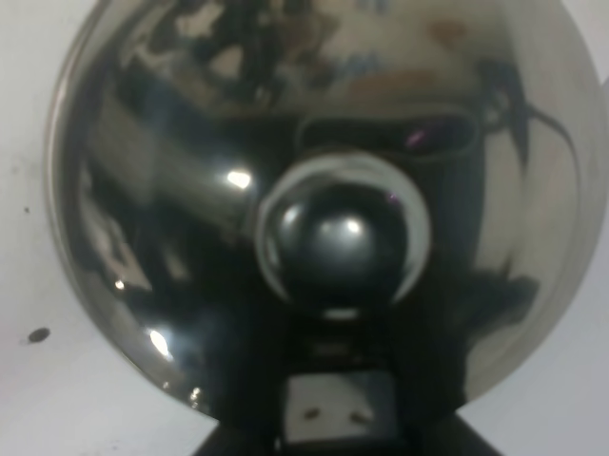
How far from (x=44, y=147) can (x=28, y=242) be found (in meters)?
0.046

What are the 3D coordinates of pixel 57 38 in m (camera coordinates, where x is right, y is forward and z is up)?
(-0.067, 0.157, 0.051)

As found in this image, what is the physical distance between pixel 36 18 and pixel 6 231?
0.080 meters

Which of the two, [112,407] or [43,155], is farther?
[112,407]

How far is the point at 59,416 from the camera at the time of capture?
30.2cm

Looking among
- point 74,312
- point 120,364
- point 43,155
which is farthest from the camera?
point 120,364

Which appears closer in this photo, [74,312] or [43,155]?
[43,155]

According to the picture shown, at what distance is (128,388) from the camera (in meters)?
0.313

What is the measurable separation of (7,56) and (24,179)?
0.044 metres

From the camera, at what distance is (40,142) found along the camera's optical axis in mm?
177

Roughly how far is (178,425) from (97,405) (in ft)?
0.254

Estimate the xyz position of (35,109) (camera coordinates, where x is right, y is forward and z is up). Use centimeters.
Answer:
(-7.8, 16.9, 3.5)

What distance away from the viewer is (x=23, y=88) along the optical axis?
6.41 inches

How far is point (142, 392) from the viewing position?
32.4 cm

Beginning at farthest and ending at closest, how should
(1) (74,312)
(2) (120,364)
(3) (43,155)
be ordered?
(2) (120,364), (1) (74,312), (3) (43,155)

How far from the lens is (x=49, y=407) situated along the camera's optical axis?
0.958 feet

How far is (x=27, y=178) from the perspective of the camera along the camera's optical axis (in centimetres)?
18.5

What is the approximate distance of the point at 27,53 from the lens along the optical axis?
15.6 centimetres

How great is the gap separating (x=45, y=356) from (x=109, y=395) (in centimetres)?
5.9

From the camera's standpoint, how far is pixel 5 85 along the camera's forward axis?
0.525ft

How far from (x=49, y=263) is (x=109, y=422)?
0.147 m

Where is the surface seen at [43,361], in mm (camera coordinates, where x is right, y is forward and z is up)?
(-118, 263, -59)

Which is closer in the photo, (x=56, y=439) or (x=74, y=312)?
(x=74, y=312)
